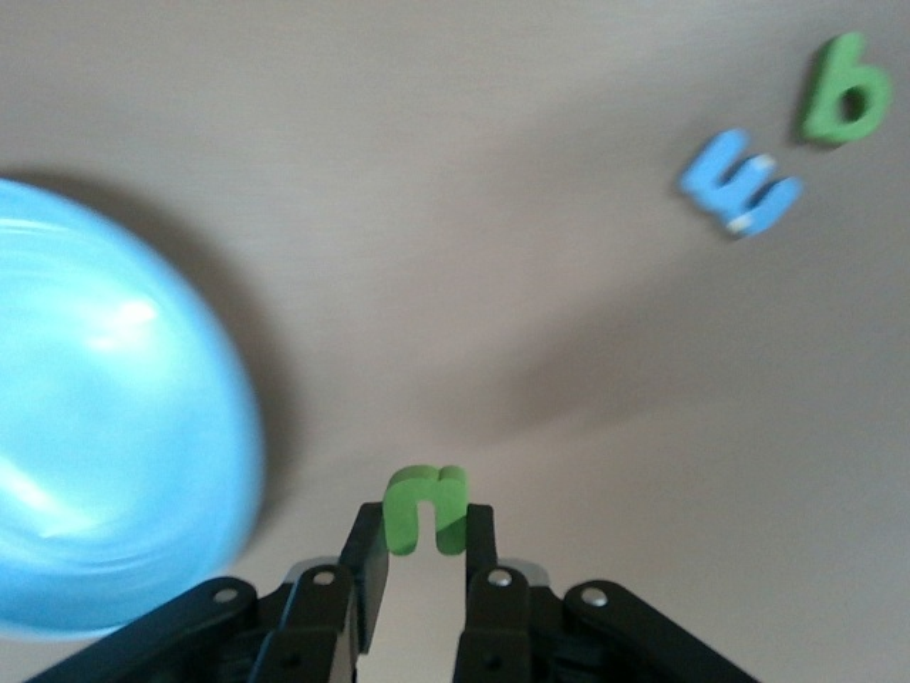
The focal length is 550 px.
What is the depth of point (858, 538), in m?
0.244
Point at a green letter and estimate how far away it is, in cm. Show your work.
Pixel: (421, 483)
Edge pixels: (383, 510), (467, 510)
Size in the image = 467 - 383 = 84 px
Physical size ~ 2.3 cm
Depth = focal length * physical size / size in the image = 550 * 2.3 / 84 = 15.1 cm
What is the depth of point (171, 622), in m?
0.101
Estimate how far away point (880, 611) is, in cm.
25.4
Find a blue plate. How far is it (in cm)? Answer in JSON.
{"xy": [131, 434], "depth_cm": 23.5}
